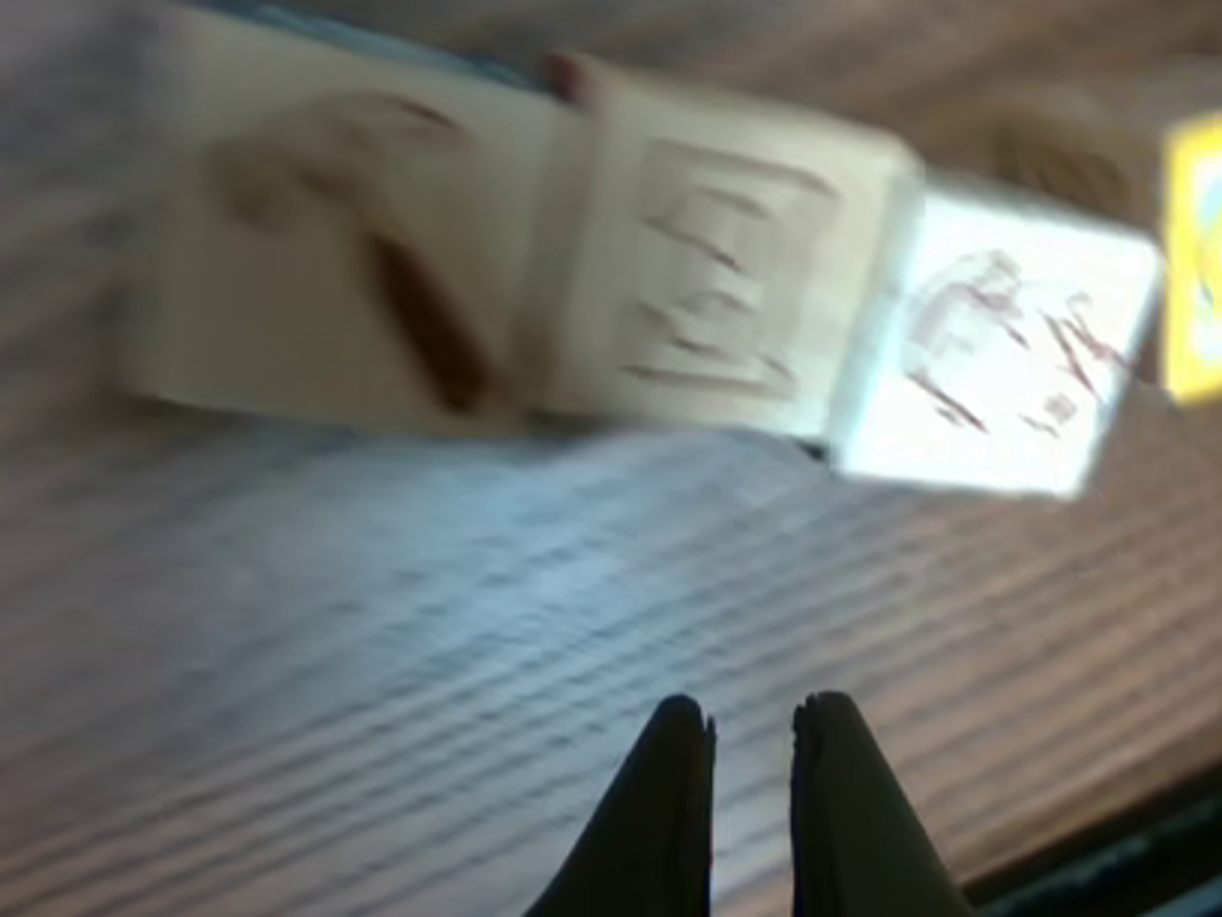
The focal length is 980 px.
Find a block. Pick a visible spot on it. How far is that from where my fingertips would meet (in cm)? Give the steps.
Where the fingertips would meet: pixel (727, 748), depth ≈ 9.5 cm
Block: pixel (1016, 298), depth ≈ 9.5 cm
Ahead = object depth − fingertip depth = 9.5 − 9.5 = 0.0 cm
Right of the fingertips ≈ 2.8 cm
Down from the fingertips ≈ -4.4 cm
Distance = √(ahead² + right² + down²) = √(0.0² + 2.8² + (-4.4)²) = 5.2 cm
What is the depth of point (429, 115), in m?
0.074
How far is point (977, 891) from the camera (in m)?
0.174
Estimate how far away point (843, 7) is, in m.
0.110
